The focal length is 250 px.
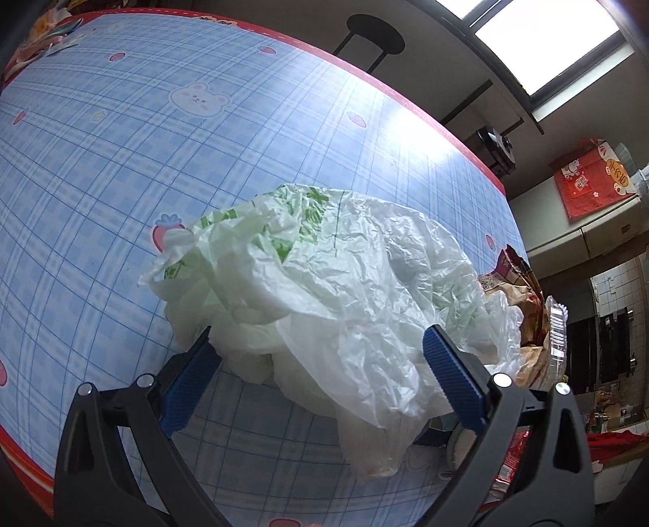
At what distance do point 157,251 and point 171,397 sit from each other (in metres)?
0.110

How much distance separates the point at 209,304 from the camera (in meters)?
0.091

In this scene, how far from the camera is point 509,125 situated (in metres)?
1.007

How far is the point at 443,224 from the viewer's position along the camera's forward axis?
0.282 meters

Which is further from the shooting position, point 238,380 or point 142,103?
point 142,103

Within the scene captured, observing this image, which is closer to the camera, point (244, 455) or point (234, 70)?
point (244, 455)

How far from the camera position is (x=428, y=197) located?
0.937ft

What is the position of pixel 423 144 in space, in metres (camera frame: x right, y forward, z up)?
(0.151, 0.334, 0.177)

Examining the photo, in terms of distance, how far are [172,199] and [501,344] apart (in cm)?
23.7

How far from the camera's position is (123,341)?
0.111m

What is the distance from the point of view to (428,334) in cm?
10.2

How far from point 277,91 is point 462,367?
11.94 inches

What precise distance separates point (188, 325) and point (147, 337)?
5.4 centimetres

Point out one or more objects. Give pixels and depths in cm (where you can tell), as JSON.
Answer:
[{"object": "blue checked tablecloth", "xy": [121, 142]}, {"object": "white plastic bag", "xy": [324, 292], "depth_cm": 9.4}]

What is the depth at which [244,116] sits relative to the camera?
205 millimetres

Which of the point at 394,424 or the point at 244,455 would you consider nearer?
the point at 394,424

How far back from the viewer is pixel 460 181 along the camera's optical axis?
0.350 m

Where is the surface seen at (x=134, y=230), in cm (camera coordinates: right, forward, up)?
(-13.0, 13.4, 2.1)
